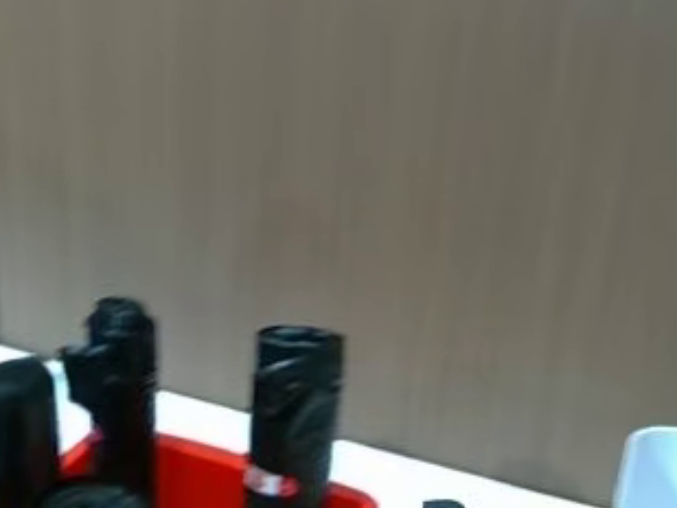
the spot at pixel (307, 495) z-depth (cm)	44
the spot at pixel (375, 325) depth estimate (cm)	63
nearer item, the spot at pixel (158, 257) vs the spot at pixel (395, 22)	spot at pixel (395, 22)
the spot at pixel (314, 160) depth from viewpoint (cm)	60
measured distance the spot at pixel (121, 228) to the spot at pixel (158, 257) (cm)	4
